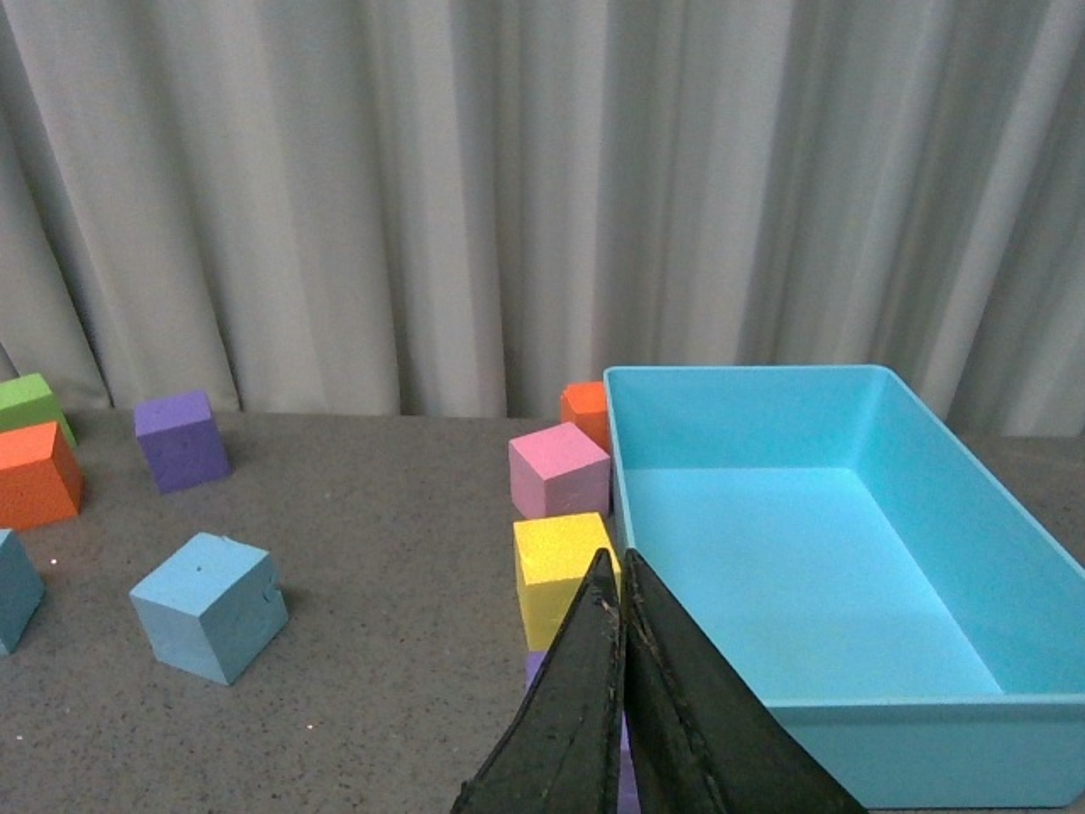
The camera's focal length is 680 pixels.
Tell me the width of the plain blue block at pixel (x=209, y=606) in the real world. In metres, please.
0.095
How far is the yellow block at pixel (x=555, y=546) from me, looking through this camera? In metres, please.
0.435
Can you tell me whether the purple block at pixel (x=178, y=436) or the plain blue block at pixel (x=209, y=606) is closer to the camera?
plain blue block
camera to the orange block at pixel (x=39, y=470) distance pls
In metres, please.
0.538
